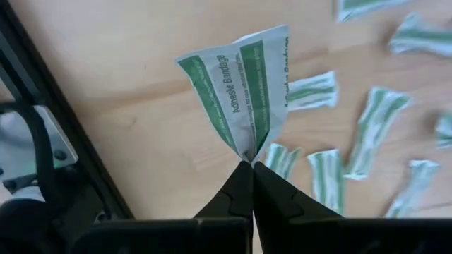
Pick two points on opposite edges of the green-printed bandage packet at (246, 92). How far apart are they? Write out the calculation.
Physical size ≈ 4.8 cm
Endpoints: (232, 43), (264, 148)
Size in pixels = √((264 − 232)² + (148 − 43)²) = 110 px
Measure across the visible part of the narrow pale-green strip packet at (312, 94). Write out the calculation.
Physical size ≈ 2.5 cm
Endpoints: (311, 77), (314, 107)
Size in pixels = √((314 − 311)² + (107 − 77)²) = 30 px
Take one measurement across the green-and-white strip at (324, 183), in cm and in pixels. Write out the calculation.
Physical size ≈ 2.9 cm
Endpoints: (313, 186), (343, 180)
Size in pixels = √((343 − 313)² + (186 − 180)²) = 31 px
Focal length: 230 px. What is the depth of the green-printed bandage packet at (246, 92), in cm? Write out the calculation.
Distance from the camera = focal length × physical size / size in pixels = 230 × 4.8 / 110 = 10.0 cm
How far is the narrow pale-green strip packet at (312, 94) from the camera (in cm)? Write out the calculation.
Distance from the camera = focal length × physical size / size in pixels = 230 × 2.5 / 30 = 19.2 cm
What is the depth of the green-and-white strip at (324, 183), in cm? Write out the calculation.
Distance from the camera = focal length × physical size / size in pixels = 230 × 2.9 / 31 = 21.5 cm
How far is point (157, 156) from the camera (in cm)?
20.5
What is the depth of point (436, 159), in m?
0.214
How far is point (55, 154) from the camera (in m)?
0.174
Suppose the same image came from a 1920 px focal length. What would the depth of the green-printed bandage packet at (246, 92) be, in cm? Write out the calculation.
Distance from the camera = focal length × physical size / size in pixels = 1920 × 4.8 / 110 = 83.8 cm
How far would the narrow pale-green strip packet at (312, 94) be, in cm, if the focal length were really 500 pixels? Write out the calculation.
Distance from the camera = focal length × physical size / size in pixels = 500 × 2.5 / 30 = 41.7 cm
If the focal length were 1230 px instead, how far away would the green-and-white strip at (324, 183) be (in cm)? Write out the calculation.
Distance from the camera = focal length × physical size / size in pixels = 1230 × 2.9 / 31 = 115.1 cm
